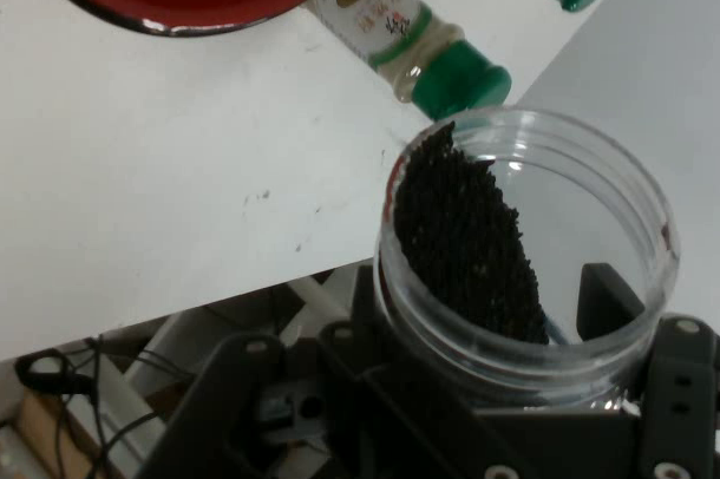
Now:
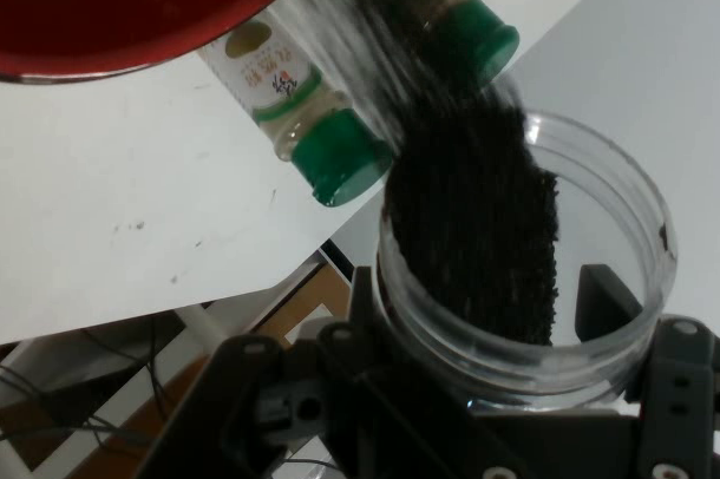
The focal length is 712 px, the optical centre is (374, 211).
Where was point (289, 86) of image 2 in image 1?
[402, 26]
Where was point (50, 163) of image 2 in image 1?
[186, 135]
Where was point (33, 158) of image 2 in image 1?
[172, 131]
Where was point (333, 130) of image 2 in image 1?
[448, 63]
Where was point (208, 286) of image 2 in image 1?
[329, 252]
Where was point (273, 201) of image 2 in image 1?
[382, 162]
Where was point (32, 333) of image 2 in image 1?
[181, 304]
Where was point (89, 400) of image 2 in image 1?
hidden
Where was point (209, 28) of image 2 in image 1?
out of view
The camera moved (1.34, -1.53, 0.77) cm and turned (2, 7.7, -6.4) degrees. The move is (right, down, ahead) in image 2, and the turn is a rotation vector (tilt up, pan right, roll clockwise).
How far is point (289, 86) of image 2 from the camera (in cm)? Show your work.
Match in image 1: (402, 26)
Lens distortion: small
Without the rotation = (402, 26) rotated by (-2, -7.7, 6.4) degrees = (325, 51)
Disparity in x = 325 - 289 = 36 px
Pixels from centre = 325 - 374 = -49 px
Depth = (focal length · move right - pixels from centre · move ahead) / disparity = (712 · 1.34 - (-49) · 0.77) / 36 = (954.08 - (-37.73)) / 36 = 991.81 / 36 = 27.6 cm
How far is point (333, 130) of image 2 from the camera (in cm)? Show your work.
Match in image 1: (448, 63)
Lens distortion: small
Without the rotation = (448, 63) rotated by (-2, -7.7, 6.4) degrees = (367, 93)
Disparity in y = 93 - 130 = -37 px
Pixels from centre = 93 - 211 = -118 px
Depth = (focal length · move down - pixels from centre · move ahead) / disparity = (712 · (-1.53) - (-118) · 0.77) / (-37) = (-1089.36 - (-90.86)) / (-37) = -998.5 / (-37) = 27.0 cm
